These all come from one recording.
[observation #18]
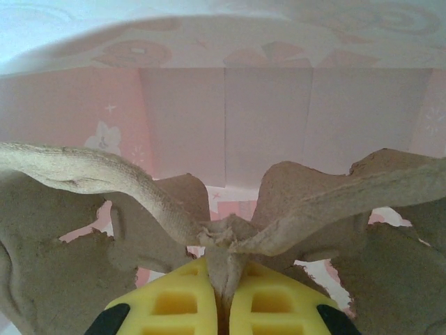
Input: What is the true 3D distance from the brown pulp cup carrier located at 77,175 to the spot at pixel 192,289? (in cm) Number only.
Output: 4.4
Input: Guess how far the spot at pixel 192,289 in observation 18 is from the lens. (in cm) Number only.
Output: 7.1
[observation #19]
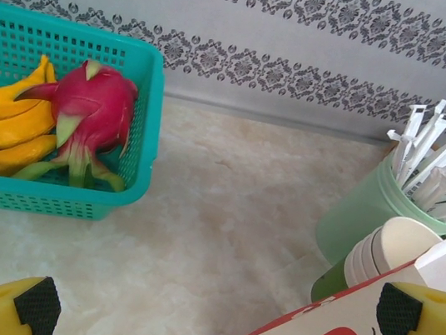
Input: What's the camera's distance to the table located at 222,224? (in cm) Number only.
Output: 43.9
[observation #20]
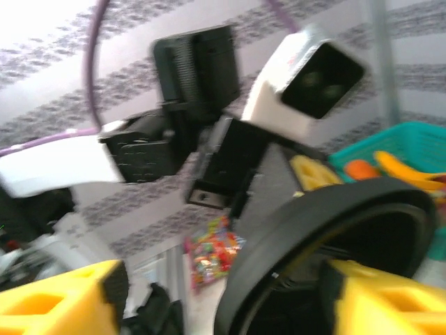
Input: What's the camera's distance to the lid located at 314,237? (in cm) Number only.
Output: 6.5
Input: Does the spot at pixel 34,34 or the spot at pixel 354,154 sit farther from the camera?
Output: spot at pixel 354,154
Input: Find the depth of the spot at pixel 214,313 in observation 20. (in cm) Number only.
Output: 57.4
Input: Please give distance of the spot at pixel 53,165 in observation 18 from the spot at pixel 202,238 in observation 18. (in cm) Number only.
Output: 4.6
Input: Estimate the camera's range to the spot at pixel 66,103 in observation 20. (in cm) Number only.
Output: 63.7
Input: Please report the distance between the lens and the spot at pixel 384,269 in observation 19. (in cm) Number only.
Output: 28.9
